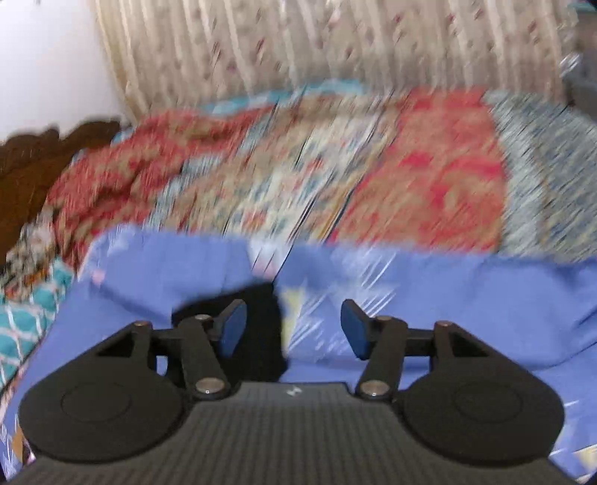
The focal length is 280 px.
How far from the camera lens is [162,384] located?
53 millimetres

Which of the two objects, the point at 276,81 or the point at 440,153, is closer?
the point at 440,153

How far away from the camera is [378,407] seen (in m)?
0.049

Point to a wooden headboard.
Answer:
(34,157)

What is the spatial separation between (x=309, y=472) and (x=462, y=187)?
0.320 m

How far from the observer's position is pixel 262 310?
0.285m

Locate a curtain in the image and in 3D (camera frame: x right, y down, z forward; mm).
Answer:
(298, 45), at (14, -632, 735)

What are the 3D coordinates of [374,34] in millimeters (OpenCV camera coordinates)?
(242, -631, 650)

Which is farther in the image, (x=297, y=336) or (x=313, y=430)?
(x=297, y=336)

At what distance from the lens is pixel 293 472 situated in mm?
34

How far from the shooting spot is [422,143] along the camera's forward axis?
1.178 feet

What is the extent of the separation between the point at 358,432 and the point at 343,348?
206 mm

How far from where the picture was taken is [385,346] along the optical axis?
0.241 feet

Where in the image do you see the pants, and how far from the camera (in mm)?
(261, 328), 277 mm

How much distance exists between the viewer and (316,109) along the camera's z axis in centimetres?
60.9

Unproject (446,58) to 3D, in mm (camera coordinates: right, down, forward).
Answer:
(470, -567, 629)

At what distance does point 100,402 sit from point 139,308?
37.4 cm

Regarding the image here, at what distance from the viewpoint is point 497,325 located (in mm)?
179

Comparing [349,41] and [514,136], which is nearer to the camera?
[514,136]

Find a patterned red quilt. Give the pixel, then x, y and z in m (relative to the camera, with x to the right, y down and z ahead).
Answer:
(410, 168), at (0.147, -0.094, 0.323)

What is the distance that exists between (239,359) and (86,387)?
239 mm
